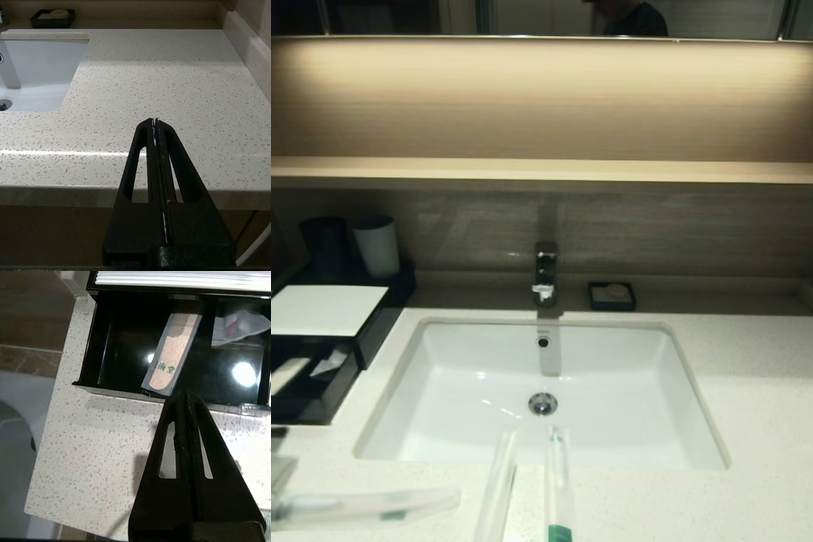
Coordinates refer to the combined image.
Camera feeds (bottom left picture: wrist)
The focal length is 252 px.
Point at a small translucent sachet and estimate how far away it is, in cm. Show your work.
Position in the image: (239, 325)
Endpoints: (213, 332), (264, 316)
Size in the image = sqrt((264 - 213)^2 + (332 - 316)^2) = 53 px
Physical size ≈ 5.8 cm
Depth = focal length * physical size / size in the image = 252 * 5.8 / 53 = 27.6 cm
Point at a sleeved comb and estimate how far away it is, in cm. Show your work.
Position in the image: (171, 354)
Endpoints: (159, 340), (188, 352)
Size in the image = sqrt((188 - 159)^2 + (352 - 340)^2) = 31 px
Physical size ≈ 4.0 cm
Depth = focal length * physical size / size in the image = 252 * 4.0 / 31 = 32.5 cm
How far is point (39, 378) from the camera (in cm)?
62.9
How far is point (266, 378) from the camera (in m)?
0.261
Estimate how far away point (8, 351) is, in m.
0.698
